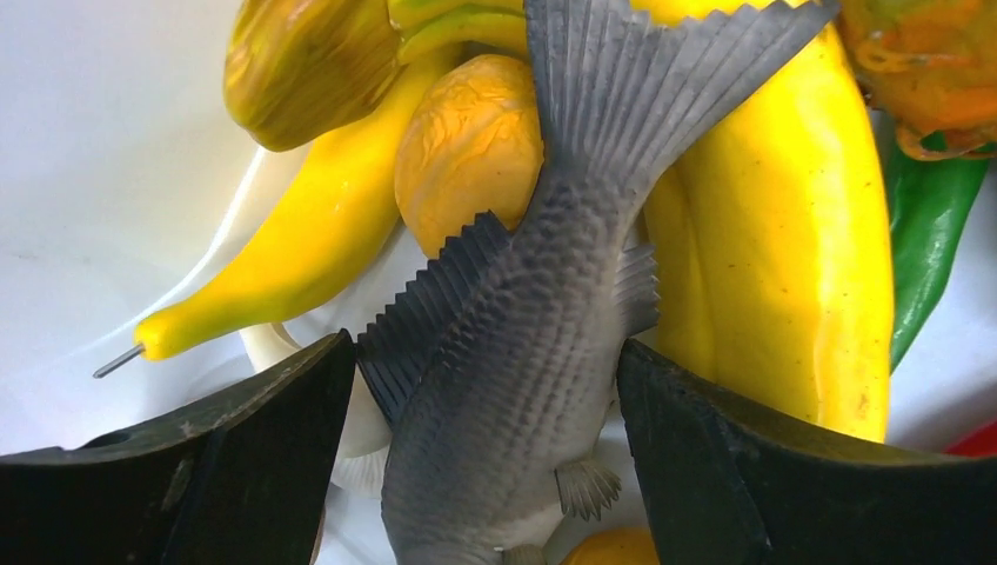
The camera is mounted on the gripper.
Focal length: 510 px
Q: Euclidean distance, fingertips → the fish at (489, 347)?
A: 4.0 centimetres
